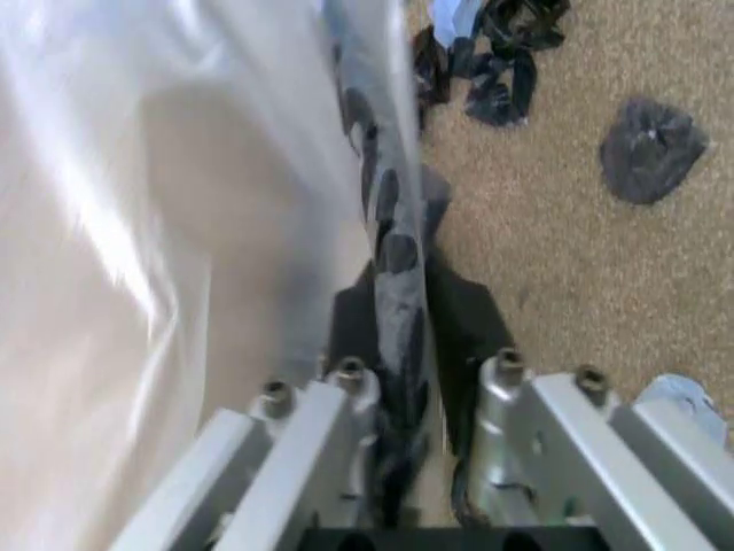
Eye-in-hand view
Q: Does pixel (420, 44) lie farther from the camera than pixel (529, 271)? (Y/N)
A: Y
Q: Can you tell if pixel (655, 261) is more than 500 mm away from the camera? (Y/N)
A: N
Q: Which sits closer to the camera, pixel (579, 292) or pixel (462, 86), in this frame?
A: pixel (579, 292)
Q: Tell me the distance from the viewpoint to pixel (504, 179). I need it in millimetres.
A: about 321 mm
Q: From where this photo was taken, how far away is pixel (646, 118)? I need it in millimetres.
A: about 275 mm
